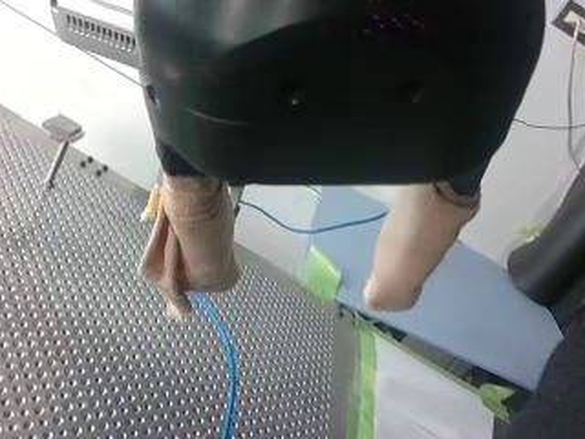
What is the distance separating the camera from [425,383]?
970mm

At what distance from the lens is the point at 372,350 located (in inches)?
37.89

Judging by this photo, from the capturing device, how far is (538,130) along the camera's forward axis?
1.556m

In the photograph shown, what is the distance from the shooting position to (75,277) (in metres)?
0.703

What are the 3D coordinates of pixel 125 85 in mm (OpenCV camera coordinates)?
(-414, -332, 1377)

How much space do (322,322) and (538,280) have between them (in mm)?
714

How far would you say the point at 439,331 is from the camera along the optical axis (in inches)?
42.97

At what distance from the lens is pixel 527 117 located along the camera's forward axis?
1.544m

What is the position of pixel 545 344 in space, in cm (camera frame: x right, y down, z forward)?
(55.5, 27.5, 123.1)

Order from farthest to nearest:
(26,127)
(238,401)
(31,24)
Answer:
(31,24) → (26,127) → (238,401)

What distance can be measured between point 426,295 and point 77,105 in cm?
96.0

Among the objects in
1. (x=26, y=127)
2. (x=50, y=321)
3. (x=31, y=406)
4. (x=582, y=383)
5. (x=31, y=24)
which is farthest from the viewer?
(x=31, y=24)

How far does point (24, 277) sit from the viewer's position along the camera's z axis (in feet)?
2.144

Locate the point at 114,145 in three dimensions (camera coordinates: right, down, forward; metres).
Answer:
(-0.454, -0.188, 1.410)

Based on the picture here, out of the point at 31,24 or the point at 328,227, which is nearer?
the point at 328,227

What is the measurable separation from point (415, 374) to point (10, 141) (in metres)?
0.785

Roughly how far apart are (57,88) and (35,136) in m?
0.490

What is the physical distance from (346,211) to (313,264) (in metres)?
0.311

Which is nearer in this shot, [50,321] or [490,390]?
[50,321]

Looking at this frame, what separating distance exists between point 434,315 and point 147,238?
1.967 ft

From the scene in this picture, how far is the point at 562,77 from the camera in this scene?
149.9 centimetres

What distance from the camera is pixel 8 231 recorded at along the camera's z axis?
0.705 meters

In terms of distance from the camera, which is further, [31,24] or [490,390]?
[31,24]
